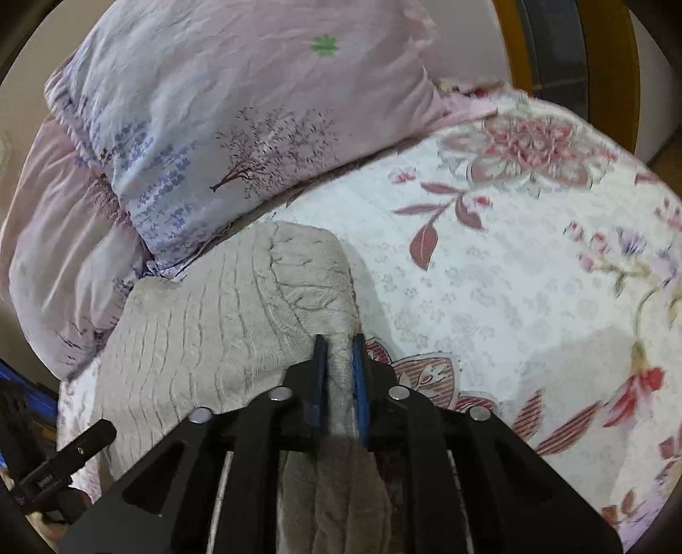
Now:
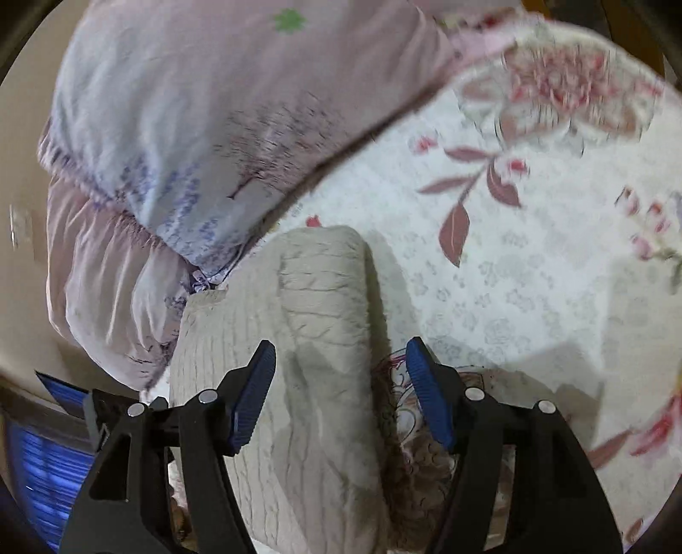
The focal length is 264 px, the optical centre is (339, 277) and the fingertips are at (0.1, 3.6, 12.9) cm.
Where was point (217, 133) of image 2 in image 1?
[224, 121]
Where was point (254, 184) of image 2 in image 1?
[238, 182]
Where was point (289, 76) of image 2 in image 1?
[306, 92]
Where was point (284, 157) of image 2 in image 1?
[274, 164]
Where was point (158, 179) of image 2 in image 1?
[152, 149]
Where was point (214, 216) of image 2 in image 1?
[190, 204]
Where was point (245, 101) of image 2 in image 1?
[262, 100]
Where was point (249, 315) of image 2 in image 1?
[226, 289]
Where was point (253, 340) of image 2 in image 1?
[229, 312]
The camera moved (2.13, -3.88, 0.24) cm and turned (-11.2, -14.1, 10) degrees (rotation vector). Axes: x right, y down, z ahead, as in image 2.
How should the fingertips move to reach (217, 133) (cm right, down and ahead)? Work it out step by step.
Same point in image 1: (224, 121)
Lens distortion: noticeable, but triangulation still works here
Without the rotation = (224, 121) rotated by (11.2, 14.1, -10) degrees = (255, 80)
Parallax in y = 80 − 133 = -53 px
Pixels from centre = 80 − 277 = -197 px
Depth = (focal length × move down − pixels from centre × move ahead) / parallax = (264 × (-3.88) − (-197) × 0.24) / (-53) = (-1024.32 − (-47.28)) / (-53) = -977.04 / (-53) = 18.4 cm
Right of the camera ≈ -10.5 cm
Down from the camera ≈ -12.4 cm
Offset = (right, down, depth) − fingertips = (-10.5, -12.4, 18.4) − (0.1, 3.6, 12.9) = (-10.6, -16.0, 5.5) cm
Would closing now pinch that exact spot? no
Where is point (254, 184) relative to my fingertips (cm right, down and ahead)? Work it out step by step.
Same point in image 1: (238, 182)
Lens distortion: noticeable, but triangulation still works here
Without the rotation = (238, 182) rotated by (11.2, 14.1, -10) degrees = (283, 142)
Parallax in y = 142 − 184 = -42 px
Pixels from centre = 142 − 277 = -135 px
Depth = (focal length × move down − pixels from centre × move ahead) / parallax = (264 × (-3.88) − (-135) × 0.24) / (-42) = (-1024.32 − (-32.4)) / (-42) = -991.92 / (-42) = 23.6 cm
Right of the camera ≈ -8.3 cm
Down from the camera ≈ -9.0 cm
Offset = (right, down, depth) − fingertips = (-8.3, -9.0, 23.6) − (0.1, 3.6, 12.9) = (-8.4, -12.6, 10.7) cm
Would closing now pinch that exact spot? no
